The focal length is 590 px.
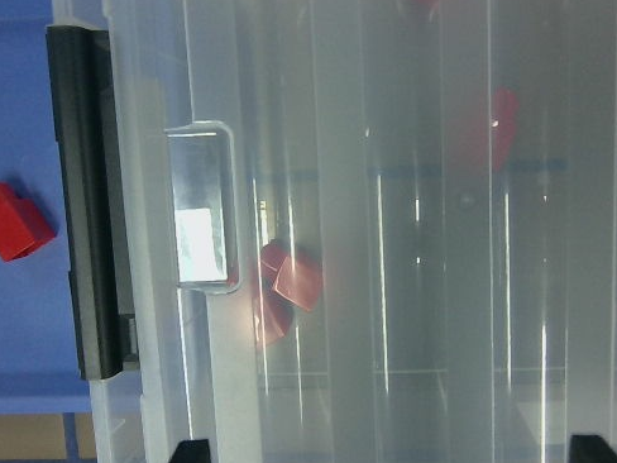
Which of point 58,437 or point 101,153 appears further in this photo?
point 58,437

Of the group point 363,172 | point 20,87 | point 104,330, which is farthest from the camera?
point 20,87

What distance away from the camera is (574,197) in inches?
10.76

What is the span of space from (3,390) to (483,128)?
436mm

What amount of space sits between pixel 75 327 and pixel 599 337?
26.6 cm

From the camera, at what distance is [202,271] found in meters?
0.299

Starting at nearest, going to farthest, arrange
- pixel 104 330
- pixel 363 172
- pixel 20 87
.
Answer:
pixel 363 172, pixel 104 330, pixel 20 87

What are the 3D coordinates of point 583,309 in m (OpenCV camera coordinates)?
(0.134, 0.038, 0.279)

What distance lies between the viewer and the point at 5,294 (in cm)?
49.3

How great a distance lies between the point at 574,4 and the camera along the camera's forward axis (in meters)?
0.265

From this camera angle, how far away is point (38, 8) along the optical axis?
45.1 centimetres

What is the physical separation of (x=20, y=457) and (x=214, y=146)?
0.382 metres

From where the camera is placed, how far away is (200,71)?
28.7cm

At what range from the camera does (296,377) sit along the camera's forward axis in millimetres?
298

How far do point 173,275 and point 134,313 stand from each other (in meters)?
0.034

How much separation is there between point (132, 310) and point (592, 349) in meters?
0.235

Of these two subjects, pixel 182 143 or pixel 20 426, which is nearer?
pixel 182 143

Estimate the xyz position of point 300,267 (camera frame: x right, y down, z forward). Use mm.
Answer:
(-4, 18, 291)

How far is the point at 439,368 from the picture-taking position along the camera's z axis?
290 millimetres

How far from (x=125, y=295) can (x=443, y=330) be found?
16.5cm

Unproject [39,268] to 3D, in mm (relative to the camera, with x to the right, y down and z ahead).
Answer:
(-218, 30, 489)

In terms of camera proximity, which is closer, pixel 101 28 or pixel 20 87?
pixel 101 28

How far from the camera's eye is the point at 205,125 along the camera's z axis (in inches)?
11.41
